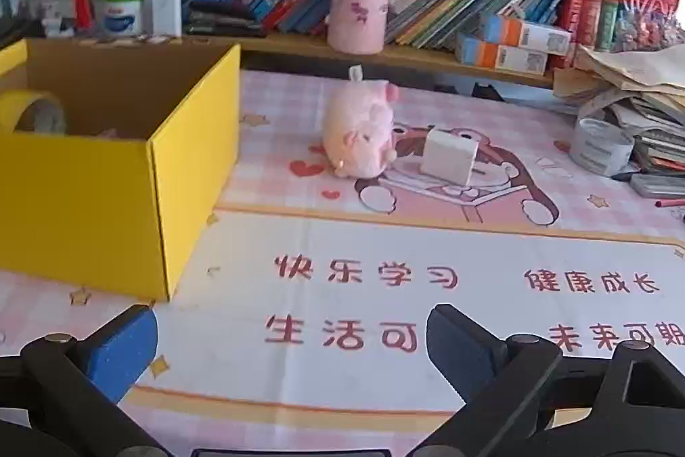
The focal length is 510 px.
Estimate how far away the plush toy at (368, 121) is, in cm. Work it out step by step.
True size ≈ 6.4 cm
Opposite edges: (324, 121), (393, 122)
Size in the image = √((393 - 324)² + (122 - 121)²) = 69 px
Depth = focal length · true size / size in the image = 510 · 6.4 / 69 = 47.3 cm
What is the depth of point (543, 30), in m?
0.67
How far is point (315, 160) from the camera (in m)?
0.50
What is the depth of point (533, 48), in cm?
69.0
